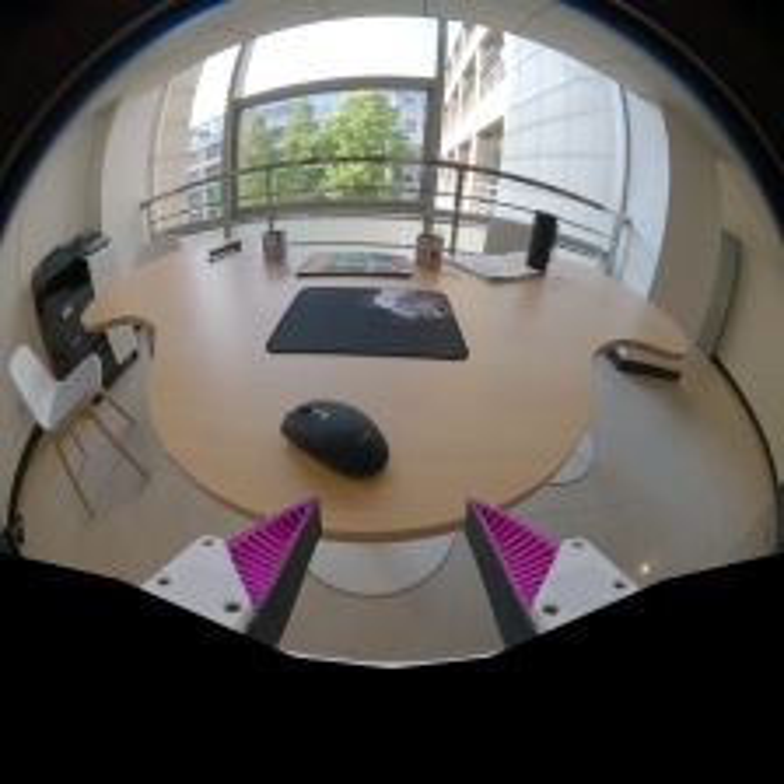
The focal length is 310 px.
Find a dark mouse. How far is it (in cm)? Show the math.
Location: (341, 435)
Edge pixels: (321, 461), (354, 411)
Size in the image = √((354 − 321)² + (461 − 411)²) = 60 px
Real size ≈ 5.4 cm
Depth = focal length × real size ÷ size in the image = 310 × 5.4 ÷ 60 = 27.9 cm
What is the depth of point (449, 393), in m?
0.364
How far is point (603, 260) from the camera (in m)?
1.890
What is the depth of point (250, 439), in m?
0.290
